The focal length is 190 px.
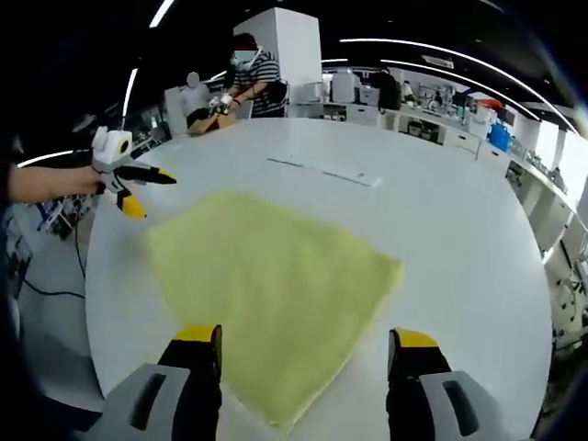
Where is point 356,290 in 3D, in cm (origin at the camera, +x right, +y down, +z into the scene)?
(5.4, 5.4, 18.6)

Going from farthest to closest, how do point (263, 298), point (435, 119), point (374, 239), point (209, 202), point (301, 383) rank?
1. point (435, 119)
2. point (209, 202)
3. point (374, 239)
4. point (263, 298)
5. point (301, 383)

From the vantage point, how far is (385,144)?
21.41 inches

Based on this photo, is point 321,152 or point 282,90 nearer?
point 321,152

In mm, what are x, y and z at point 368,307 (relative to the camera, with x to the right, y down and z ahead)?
(65, 67, 172)

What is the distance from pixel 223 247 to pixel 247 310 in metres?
0.10

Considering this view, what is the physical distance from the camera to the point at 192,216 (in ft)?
1.02

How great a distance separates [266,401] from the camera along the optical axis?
11.7cm

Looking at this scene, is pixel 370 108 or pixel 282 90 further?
pixel 370 108

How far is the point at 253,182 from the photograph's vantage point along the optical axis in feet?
1.27

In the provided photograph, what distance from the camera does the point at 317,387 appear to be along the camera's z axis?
12.5 centimetres

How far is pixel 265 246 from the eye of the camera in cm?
24.3

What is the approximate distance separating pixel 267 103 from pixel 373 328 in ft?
5.32

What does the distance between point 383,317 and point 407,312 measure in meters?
0.03

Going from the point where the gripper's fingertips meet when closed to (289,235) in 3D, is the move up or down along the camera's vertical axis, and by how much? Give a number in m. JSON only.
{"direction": "up", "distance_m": 0.058}

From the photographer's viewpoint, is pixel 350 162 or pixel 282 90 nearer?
pixel 350 162

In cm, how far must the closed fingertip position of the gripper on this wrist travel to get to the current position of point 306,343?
4.7

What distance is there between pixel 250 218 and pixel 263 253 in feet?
0.26

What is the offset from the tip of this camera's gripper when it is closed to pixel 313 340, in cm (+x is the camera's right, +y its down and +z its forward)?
(-0.1, 3.5, 2.7)

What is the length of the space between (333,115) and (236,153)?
2372mm

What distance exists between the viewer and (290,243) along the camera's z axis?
242 millimetres

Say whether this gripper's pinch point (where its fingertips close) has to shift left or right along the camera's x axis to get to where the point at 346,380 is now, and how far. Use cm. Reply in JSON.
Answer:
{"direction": "right", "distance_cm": 2.6}

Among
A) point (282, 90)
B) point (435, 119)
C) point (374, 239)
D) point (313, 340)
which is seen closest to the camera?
point (313, 340)

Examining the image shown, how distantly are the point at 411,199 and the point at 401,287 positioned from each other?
0.631 feet

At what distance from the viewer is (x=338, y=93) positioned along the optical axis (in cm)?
182.3

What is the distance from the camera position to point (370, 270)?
8.02 inches

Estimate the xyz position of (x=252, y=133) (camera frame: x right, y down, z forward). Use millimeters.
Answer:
(-221, -463, 756)
